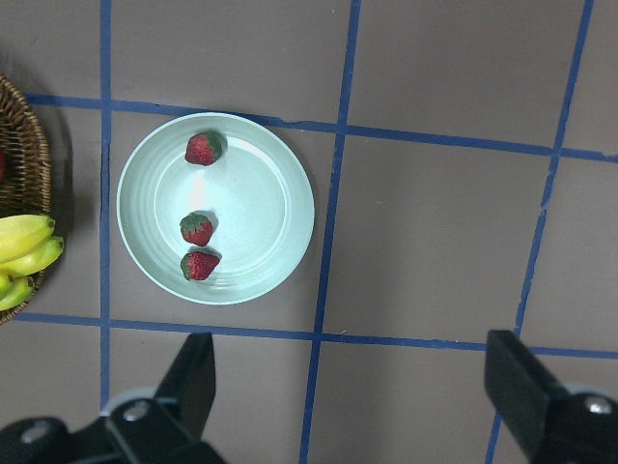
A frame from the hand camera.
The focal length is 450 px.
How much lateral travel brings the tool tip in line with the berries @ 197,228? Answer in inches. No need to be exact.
5 inches to the left
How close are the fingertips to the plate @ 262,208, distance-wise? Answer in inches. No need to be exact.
13 inches
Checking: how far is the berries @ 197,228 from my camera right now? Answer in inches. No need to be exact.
18 inches
